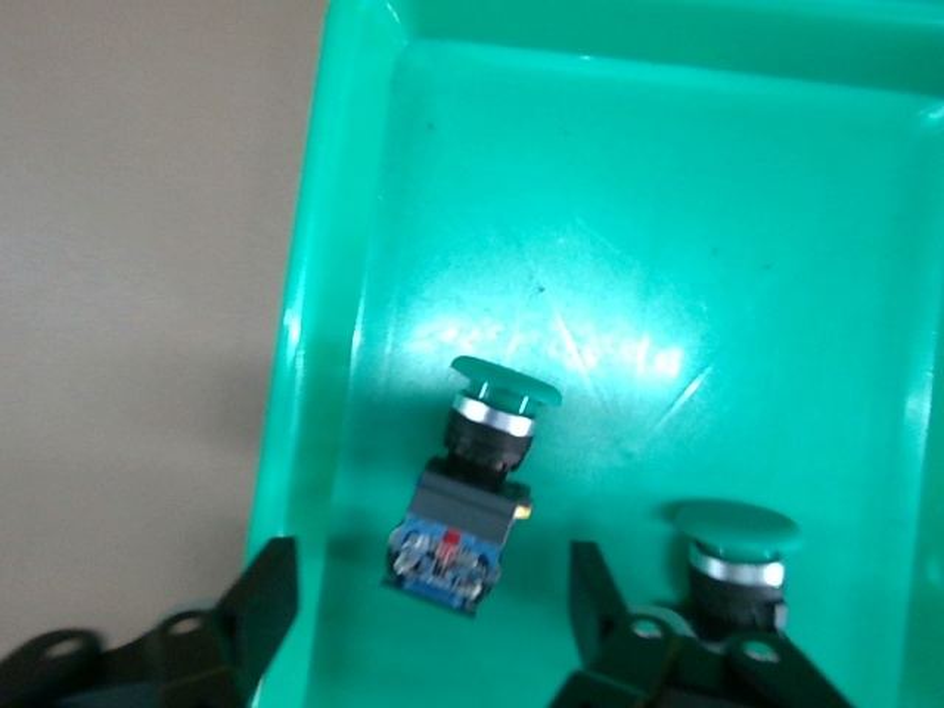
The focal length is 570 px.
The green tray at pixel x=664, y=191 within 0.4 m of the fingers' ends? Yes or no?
yes

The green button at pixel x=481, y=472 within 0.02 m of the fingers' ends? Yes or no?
no

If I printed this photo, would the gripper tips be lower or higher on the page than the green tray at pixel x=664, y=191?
lower

